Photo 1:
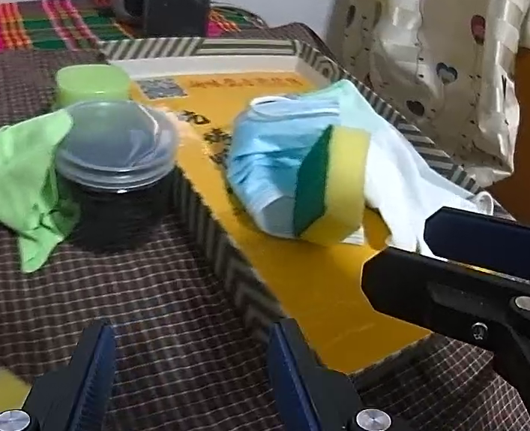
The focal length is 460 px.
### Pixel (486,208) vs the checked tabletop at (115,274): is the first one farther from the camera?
yes

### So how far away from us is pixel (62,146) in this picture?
about 206 mm

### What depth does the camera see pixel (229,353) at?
about 217 mm

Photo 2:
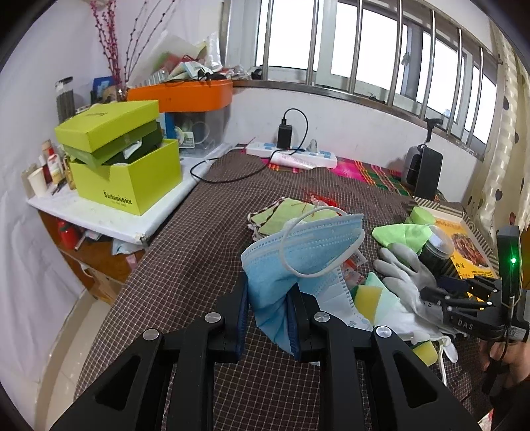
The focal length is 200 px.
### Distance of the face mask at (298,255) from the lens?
about 94 mm

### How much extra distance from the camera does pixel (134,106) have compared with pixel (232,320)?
about 178 mm

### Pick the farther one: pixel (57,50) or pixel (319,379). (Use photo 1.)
pixel (57,50)

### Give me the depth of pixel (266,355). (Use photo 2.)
about 169 mm

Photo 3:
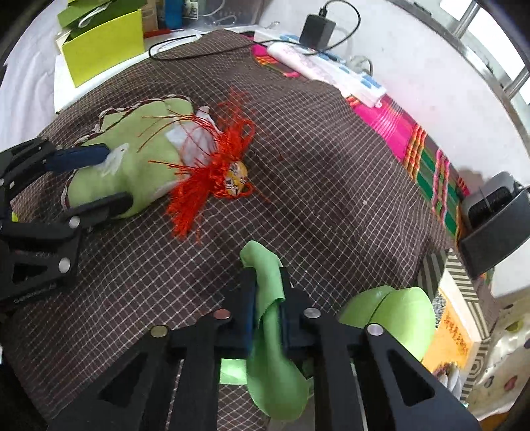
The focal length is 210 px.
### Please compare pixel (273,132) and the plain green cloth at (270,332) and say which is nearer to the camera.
the plain green cloth at (270,332)

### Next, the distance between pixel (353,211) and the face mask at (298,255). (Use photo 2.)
about 314 mm

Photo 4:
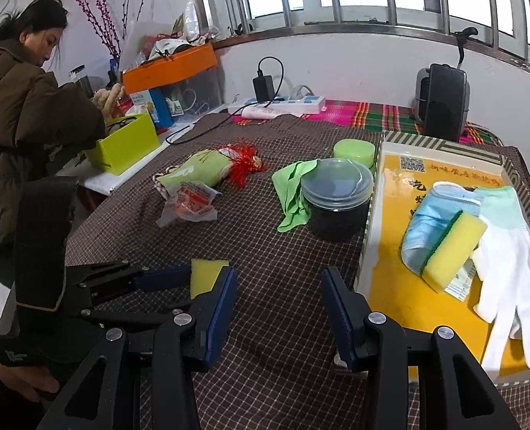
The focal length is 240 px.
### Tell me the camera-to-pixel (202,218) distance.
about 274 mm

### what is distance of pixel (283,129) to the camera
about 435 mm

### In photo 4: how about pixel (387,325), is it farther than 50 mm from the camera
yes

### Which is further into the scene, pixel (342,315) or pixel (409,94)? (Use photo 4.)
pixel (409,94)

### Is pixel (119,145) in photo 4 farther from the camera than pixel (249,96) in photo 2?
no

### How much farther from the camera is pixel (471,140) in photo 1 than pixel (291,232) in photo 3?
539 mm

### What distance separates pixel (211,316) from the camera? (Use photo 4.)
about 82 mm

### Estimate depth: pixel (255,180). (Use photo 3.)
about 156 mm

